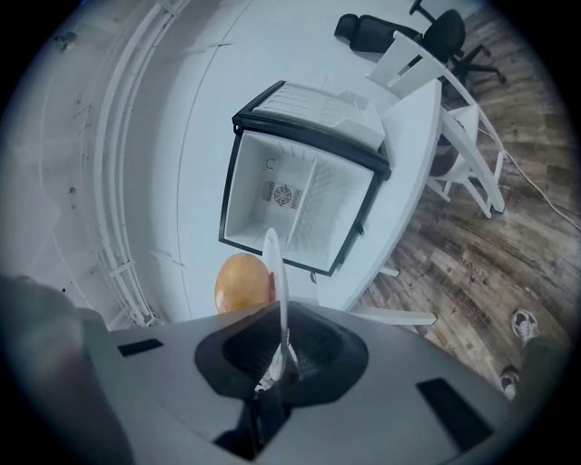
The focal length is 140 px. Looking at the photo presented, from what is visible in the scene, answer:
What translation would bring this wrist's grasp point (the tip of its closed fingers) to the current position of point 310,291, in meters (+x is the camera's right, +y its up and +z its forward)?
(0.237, -0.552, 1.273)

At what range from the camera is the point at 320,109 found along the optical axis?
1.177ft

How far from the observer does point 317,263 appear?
504mm

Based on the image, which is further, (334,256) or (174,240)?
(174,240)

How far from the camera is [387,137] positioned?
0.364 meters

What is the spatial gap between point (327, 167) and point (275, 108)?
287 millimetres

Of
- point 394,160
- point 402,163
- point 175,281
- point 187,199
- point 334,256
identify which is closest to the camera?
point 402,163

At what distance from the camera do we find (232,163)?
382 millimetres

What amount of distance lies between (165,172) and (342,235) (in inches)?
64.94

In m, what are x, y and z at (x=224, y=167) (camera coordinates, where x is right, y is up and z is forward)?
(-0.517, 0.547, 0.999)

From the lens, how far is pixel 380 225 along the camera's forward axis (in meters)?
0.339

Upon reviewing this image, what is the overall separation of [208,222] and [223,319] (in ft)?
4.393

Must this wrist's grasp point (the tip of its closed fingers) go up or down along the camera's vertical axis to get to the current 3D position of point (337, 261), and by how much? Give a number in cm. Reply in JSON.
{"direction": "down", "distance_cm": 4.3}

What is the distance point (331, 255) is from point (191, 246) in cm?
147.6

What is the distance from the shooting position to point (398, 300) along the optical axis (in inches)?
32.58

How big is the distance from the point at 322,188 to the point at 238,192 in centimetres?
35.4

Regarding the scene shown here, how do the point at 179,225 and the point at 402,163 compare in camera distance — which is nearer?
the point at 402,163

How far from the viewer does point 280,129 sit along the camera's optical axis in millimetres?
312

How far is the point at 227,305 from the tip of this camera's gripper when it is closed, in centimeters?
6.0

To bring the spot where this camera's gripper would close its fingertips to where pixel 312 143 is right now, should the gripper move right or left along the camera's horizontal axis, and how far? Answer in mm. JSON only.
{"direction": "right", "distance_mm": 75}

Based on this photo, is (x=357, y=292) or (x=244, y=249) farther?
(x=244, y=249)

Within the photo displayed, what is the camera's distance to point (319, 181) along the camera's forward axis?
1.869 ft

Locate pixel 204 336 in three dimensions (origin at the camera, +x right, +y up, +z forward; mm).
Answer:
(-40, -49, 51)

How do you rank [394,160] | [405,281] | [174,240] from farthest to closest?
[174,240] > [405,281] > [394,160]

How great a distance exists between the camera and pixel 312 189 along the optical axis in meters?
0.585

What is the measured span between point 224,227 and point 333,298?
18.72 inches

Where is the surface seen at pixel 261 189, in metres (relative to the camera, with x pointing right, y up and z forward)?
(-0.121, 0.208, 0.607)
